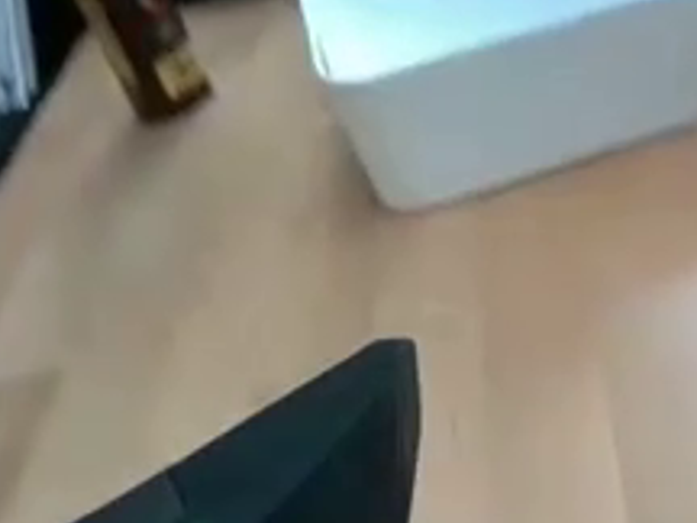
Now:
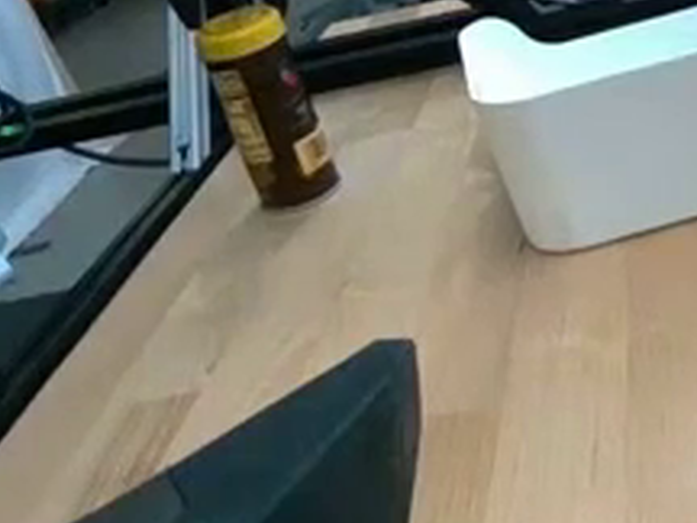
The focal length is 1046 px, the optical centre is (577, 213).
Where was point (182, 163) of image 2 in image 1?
[7, 98]
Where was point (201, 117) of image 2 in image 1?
[21, 39]
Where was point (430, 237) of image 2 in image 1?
[282, 192]
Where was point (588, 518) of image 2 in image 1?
[454, 493]
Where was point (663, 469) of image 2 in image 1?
[518, 443]
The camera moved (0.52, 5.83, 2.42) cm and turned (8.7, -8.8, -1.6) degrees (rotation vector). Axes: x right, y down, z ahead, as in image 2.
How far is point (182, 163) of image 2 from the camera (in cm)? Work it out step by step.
Match in image 1: (7, 98)
Lens distortion: small
Without the rotation = (7, 98) rotated by (-8.7, 8.8, 1.6) degrees = (204, 247)
Disparity in y = 247 - 163 = 84 px
Pixels from centre = 247 - 213 = 34 px
Depth = (focal length * move down - pixels from centre * move ahead) / disparity = (1046 * 5.83 - 34 * 2.42) / 84 = (6098.18 - 82.28) / 84 = 6015.9 / 84 = 71.6 cm
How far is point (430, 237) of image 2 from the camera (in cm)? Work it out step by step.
Match in image 1: (282, 192)
Lens distortion: small
Without the rotation = (282, 192) rotated by (-8.7, 8.8, 1.6) degrees = (447, 344)
Disparity in y = 344 - 237 = 107 px
Pixels from centre = 344 - 213 = 131 px
Depth = (focal length * move down - pixels from centre * move ahead) / disparity = (1046 * 5.83 - 131 * 2.42) / 107 = (6098.18 - 317.02) / 107 = 5781.16 / 107 = 54.0 cm
